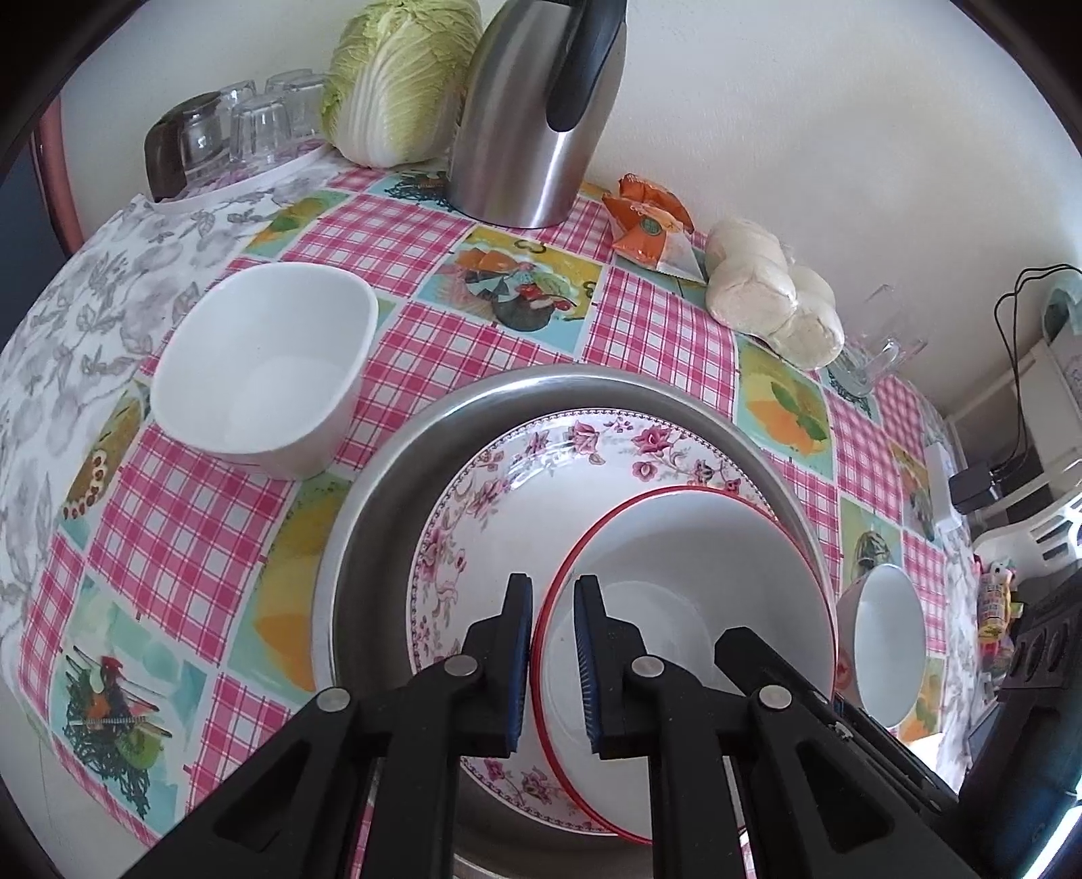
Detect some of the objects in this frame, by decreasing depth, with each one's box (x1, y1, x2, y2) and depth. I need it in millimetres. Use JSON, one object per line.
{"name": "orange snack packet", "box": [619, 173, 695, 235], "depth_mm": 338}
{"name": "orange snack packet", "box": [602, 194, 705, 284], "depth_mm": 304}
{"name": "clear drinking glass", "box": [828, 285, 928, 397], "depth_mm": 297}
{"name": "small white cup", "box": [151, 262, 378, 479], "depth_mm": 200}
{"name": "floral plate", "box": [406, 409, 773, 835], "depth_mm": 178}
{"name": "large metal bowl", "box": [312, 364, 830, 879], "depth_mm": 121}

